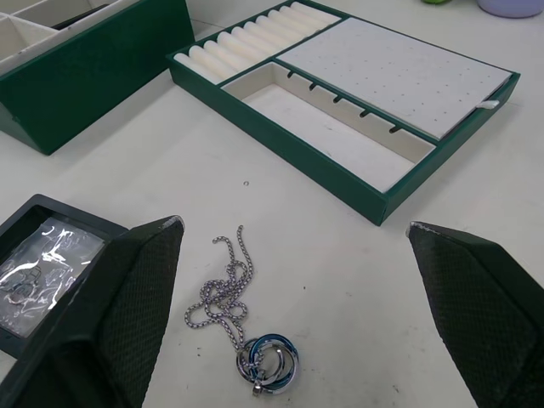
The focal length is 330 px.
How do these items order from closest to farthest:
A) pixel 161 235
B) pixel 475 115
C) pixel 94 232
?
1. pixel 161 235
2. pixel 94 232
3. pixel 475 115

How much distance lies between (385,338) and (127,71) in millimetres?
263

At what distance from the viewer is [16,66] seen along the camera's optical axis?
0.667 feet

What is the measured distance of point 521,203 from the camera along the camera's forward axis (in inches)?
7.42

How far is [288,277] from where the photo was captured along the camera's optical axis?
170mm

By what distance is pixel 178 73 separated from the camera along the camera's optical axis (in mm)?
269

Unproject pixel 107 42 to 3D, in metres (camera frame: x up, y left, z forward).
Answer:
(0.119, 0.120, 0.242)

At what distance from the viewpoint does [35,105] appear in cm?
21.6

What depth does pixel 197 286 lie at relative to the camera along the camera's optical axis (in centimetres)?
17.0

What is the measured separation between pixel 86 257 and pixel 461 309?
174 mm

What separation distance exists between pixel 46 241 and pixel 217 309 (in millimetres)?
104

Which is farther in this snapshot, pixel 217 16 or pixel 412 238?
pixel 217 16

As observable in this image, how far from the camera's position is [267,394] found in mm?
138

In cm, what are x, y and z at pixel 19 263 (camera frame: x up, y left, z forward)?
(-3.1, 13.2, 17.3)

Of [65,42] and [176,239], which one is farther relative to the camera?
[65,42]

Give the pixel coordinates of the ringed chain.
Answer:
(274, 341)

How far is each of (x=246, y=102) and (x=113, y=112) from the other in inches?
4.23

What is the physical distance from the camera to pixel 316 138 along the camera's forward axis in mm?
227
